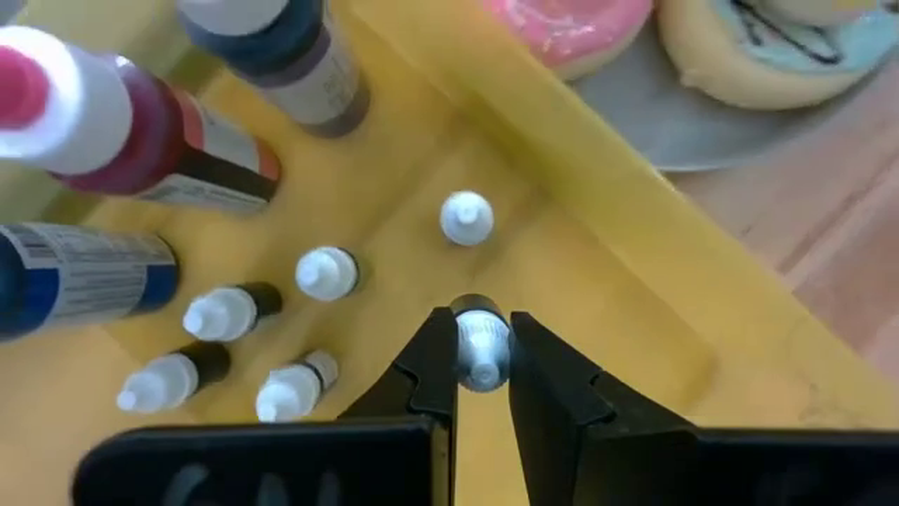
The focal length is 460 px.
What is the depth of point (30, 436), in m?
0.187
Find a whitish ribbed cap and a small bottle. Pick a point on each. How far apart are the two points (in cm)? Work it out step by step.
Whitish ribbed cap: pixel (467, 211), depth ≈ 13.6 cm
Small bottle: pixel (82, 274), depth ≈ 13.5 cm
Offset across the image ≈ 11.7 cm
Depth offset = 13.6 − 13.5 = 0.1 cm
Distance = √(offset across the image² + depth offset²) = √(11.7² + 0.1²) = 11.7 cm
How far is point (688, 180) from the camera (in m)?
0.182
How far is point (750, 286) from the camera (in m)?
0.123
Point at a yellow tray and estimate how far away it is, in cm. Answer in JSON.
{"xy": [607, 259], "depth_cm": 18.4}
